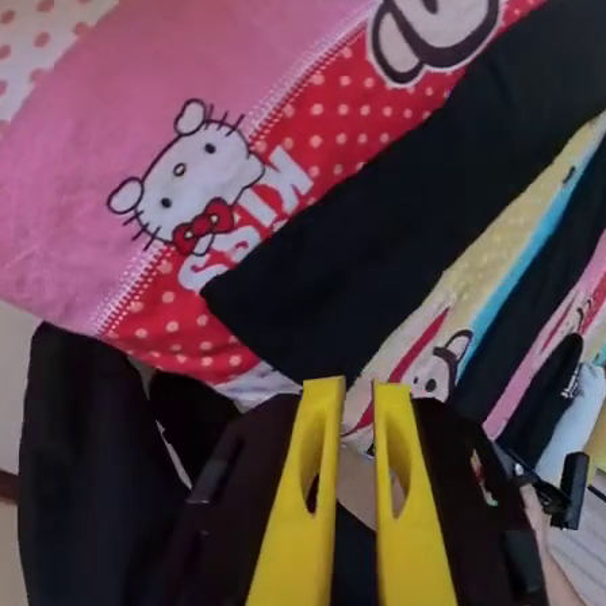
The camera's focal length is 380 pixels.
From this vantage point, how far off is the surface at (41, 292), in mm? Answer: 172 mm
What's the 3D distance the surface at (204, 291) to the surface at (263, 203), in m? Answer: 0.056 m
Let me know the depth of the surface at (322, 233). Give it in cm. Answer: 22.7 cm
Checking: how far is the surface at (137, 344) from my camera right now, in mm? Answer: 214 mm
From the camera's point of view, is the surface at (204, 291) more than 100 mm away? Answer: yes
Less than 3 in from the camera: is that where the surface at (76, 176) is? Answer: no
